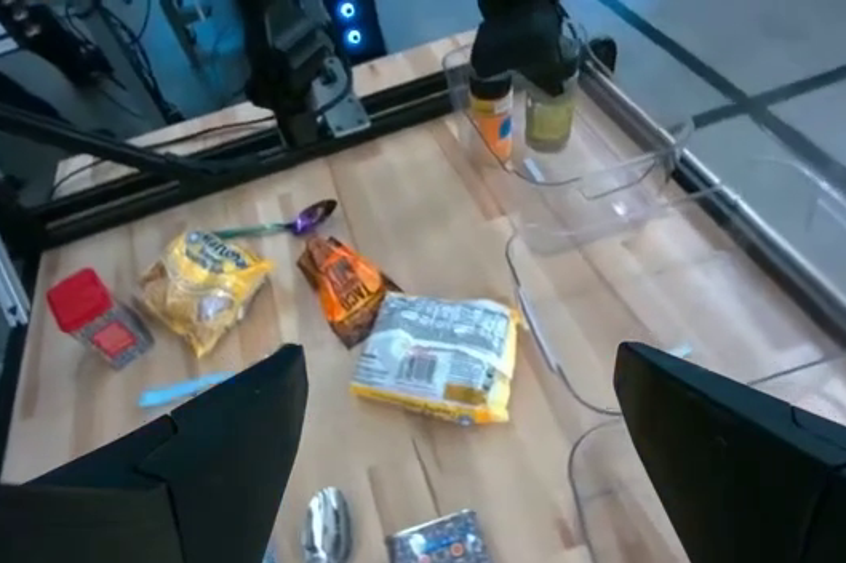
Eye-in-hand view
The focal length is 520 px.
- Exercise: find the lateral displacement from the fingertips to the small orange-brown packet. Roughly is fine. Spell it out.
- three inches left
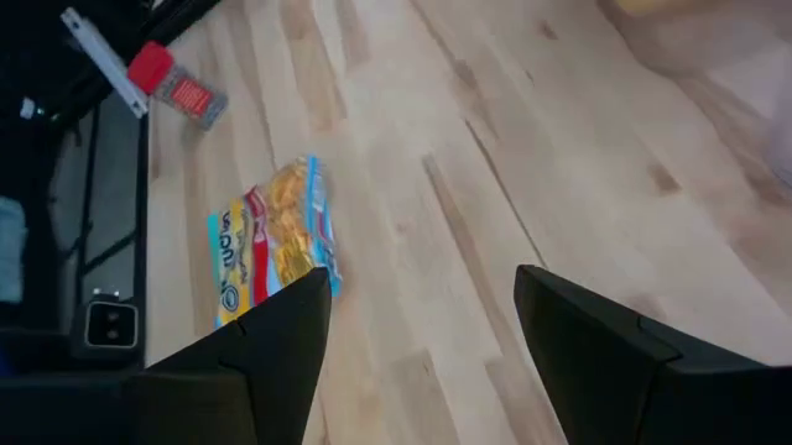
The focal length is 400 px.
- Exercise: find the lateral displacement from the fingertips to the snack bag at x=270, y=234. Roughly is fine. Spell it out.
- four inches left
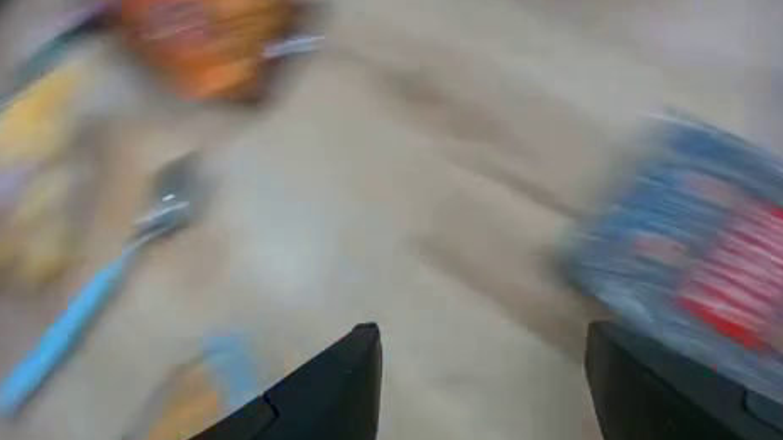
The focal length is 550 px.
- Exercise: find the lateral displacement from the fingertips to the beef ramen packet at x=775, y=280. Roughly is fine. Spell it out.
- three inches right
